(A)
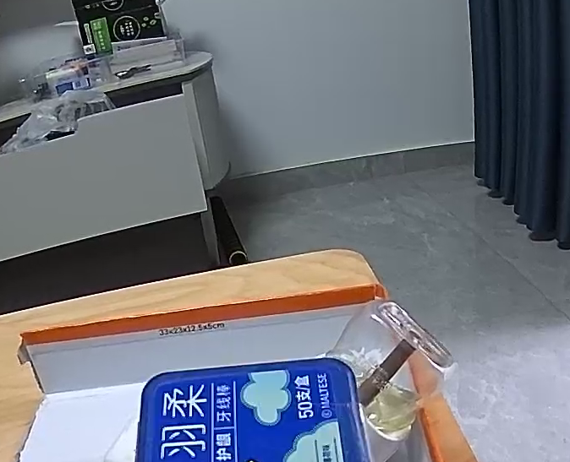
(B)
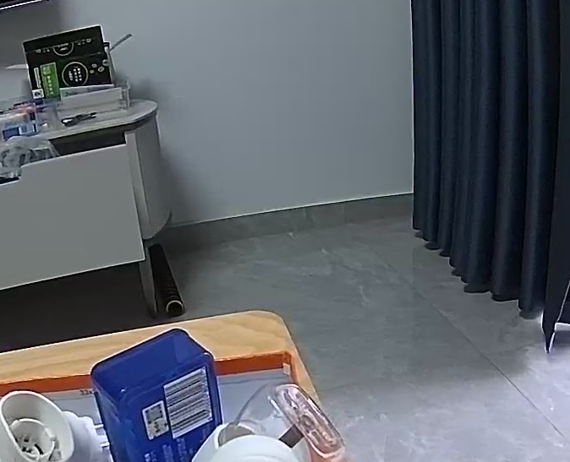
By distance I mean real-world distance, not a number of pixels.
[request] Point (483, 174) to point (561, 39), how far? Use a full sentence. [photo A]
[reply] The direct distance between point (483, 174) and point (561, 39) works out to 0.53m.
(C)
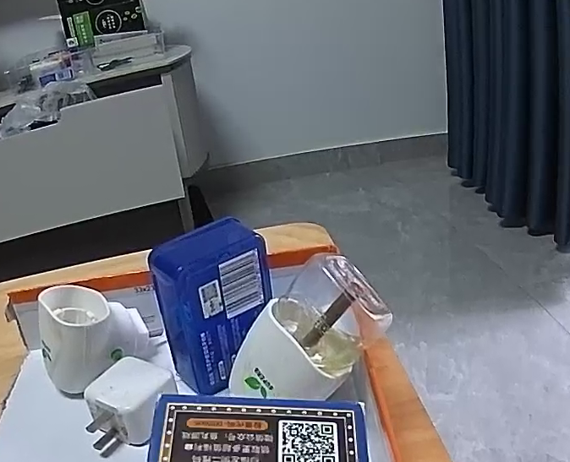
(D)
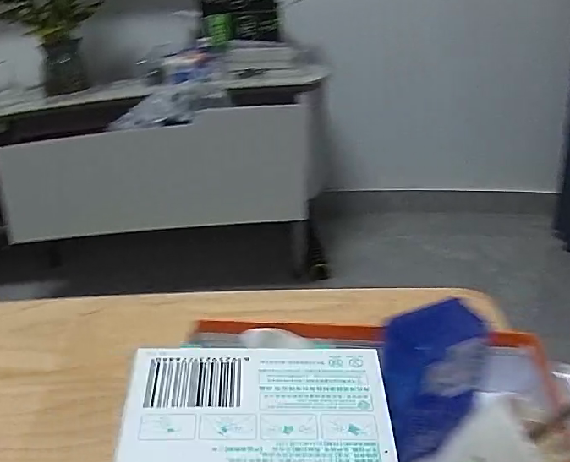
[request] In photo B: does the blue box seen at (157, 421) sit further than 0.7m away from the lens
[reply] no
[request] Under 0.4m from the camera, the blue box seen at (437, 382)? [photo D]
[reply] yes
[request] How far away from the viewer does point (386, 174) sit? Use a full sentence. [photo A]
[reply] Point (386, 174) has a depth from the camera of 1.77m.
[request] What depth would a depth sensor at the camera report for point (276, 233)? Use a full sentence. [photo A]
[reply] The depth of point (276, 233) is 1.53m.
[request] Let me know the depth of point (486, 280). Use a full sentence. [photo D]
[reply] The estimated depth of point (486, 280) from the camera is 1.43m.
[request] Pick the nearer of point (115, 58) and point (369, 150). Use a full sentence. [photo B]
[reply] Measured from the camera, the closer of point (115, 58) and point (369, 150) is point (115, 58).
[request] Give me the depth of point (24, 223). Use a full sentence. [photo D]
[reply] Point (24, 223) is at a depth of 1.21m.
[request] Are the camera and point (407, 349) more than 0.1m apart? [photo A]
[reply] yes
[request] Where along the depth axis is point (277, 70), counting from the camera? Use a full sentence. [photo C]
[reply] Measured from the camera, point (277, 70) is 1.66m away.
